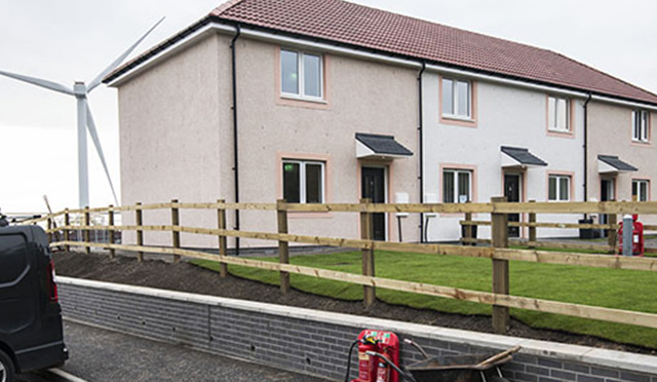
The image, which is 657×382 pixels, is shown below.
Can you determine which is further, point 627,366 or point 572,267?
point 572,267

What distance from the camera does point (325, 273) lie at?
7729 millimetres

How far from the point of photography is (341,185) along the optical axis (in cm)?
1586

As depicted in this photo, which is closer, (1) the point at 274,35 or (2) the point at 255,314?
(2) the point at 255,314

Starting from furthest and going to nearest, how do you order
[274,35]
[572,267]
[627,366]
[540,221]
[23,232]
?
[540,221] > [274,35] > [572,267] > [23,232] > [627,366]

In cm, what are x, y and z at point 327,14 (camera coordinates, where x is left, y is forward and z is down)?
(1, 1750, -527)

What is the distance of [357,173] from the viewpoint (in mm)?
16215

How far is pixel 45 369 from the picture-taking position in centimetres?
777

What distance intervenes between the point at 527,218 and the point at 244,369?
14683 millimetres

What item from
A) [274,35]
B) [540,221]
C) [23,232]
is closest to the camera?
[23,232]

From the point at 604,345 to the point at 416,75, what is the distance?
43.9ft

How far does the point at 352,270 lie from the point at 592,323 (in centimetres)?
498

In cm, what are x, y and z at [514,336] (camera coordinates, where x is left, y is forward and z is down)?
(-187, 574, 146)

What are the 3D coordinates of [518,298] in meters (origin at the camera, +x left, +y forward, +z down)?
(-1.86, 5.60, 1.05)

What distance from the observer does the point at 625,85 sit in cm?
2690

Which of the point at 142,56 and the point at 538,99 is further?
the point at 538,99

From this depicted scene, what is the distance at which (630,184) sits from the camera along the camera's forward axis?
24225 millimetres

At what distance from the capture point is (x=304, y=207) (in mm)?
8792

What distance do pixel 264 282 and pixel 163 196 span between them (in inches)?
329

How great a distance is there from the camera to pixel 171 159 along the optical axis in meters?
16.2

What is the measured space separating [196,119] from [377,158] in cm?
510

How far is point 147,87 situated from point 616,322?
15.4 metres

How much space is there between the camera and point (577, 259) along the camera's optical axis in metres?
5.21
